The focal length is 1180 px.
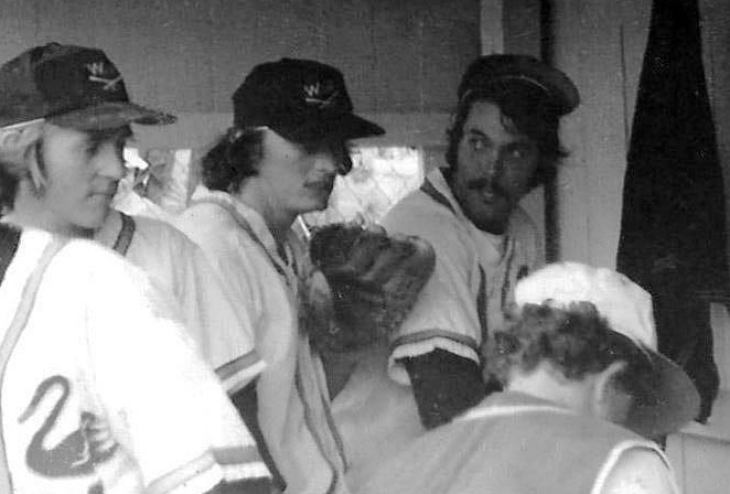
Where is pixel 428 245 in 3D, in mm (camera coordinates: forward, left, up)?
(1443, -77, 2)

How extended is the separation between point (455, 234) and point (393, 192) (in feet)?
0.43

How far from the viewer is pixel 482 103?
1.53 m

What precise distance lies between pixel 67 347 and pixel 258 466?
213 millimetres

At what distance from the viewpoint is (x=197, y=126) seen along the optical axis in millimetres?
1572

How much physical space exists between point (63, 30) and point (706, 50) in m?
1.04

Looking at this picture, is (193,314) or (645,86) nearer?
(193,314)

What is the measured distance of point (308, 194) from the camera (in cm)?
137

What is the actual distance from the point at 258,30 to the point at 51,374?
0.65m

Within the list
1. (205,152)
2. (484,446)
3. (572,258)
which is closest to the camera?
(484,446)

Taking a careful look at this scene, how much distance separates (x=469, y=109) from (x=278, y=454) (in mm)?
513

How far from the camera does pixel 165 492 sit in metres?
1.09

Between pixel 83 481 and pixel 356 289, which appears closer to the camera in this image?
pixel 83 481

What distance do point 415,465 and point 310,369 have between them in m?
0.36

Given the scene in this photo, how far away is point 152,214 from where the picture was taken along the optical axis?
53.6 inches

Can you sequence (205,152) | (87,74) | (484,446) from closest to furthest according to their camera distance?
(484,446), (87,74), (205,152)

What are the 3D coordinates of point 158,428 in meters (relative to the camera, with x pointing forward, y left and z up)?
(1.09, 0.19, -0.17)

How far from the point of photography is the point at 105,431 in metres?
1.12

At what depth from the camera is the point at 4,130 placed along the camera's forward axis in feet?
4.10

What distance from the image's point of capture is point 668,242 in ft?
5.96

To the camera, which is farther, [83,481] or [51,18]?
[51,18]

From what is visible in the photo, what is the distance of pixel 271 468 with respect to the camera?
133 cm

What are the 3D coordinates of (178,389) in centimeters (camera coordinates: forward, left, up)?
(109, 17, -13)
